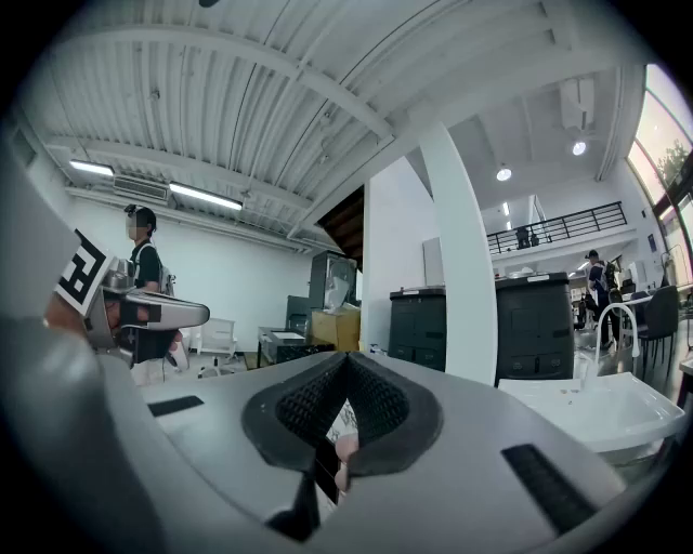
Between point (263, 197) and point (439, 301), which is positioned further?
point (263, 197)

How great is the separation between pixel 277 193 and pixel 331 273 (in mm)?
1531

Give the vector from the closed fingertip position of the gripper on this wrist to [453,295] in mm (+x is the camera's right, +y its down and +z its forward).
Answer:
(510, 65, 602)

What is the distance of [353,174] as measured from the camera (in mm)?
1780

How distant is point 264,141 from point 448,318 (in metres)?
2.412

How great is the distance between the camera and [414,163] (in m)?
3.530

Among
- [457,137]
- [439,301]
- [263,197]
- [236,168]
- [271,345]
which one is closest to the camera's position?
[439,301]

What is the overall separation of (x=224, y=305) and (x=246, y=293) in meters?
0.528

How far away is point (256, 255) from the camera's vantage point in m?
3.516

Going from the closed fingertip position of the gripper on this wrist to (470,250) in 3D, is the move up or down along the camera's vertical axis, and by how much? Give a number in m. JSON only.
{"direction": "up", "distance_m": 0.153}

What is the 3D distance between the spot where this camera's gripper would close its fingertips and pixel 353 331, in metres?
1.466

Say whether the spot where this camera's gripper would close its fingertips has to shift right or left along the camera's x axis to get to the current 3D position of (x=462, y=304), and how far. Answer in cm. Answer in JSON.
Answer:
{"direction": "right", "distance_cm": 53.5}

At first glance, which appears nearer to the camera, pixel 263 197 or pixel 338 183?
pixel 338 183

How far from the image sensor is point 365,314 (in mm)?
1464

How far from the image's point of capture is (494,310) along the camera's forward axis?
0.568m

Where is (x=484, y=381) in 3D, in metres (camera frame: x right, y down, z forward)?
(0.578, 0.470, 0.498)

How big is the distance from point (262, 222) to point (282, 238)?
0.581m

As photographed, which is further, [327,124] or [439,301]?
[327,124]

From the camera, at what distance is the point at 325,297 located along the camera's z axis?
222.2 centimetres

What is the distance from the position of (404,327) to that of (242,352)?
135.71 inches

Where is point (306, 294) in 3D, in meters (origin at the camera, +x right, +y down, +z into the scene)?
(-1.081, 0.605, 4.124)

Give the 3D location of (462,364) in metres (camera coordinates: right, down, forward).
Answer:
(0.517, 0.421, 0.596)

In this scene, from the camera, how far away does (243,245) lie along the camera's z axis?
11.029ft

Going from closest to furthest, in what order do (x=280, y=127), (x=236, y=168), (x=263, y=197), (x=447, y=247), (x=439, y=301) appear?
(x=447, y=247) → (x=439, y=301) → (x=280, y=127) → (x=236, y=168) → (x=263, y=197)

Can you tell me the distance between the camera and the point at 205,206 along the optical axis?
8.639 ft

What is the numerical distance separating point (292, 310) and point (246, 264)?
4.863ft

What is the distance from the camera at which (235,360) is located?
8.089 feet
